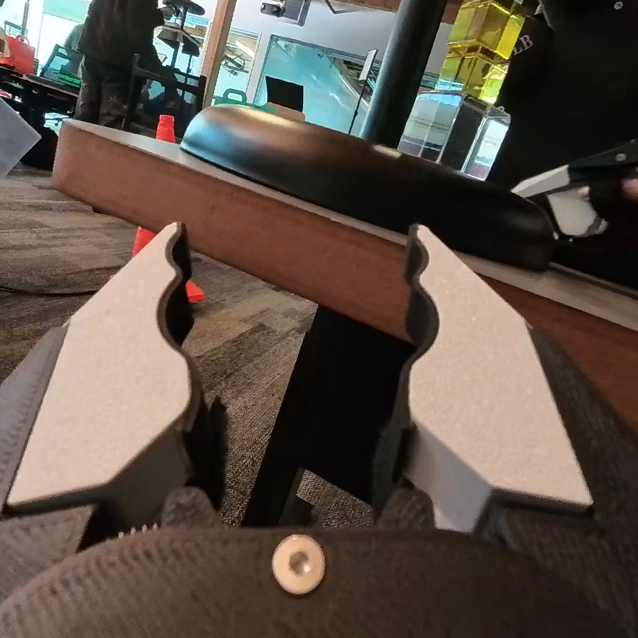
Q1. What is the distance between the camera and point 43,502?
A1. Looks like 6.2 cm.

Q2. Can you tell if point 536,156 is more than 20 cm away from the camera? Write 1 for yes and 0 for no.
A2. 1

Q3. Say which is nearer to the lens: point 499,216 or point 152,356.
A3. point 152,356

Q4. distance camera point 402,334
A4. It's roughly 15.4 cm from the lens.

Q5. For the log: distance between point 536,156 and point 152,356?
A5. 48.8 cm or so.

